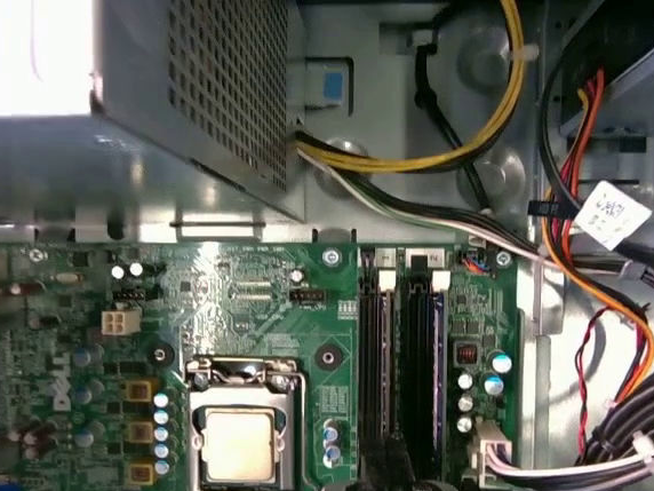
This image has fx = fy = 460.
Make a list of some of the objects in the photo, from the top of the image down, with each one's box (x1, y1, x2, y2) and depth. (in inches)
1. yellow and black cable: [297, 0, 526, 173]; 7.1 in
2. black cable bundle: [415, 45, 490, 211]; 7.8 in
3. red wire: [561, 69, 605, 261]; 5.7 in

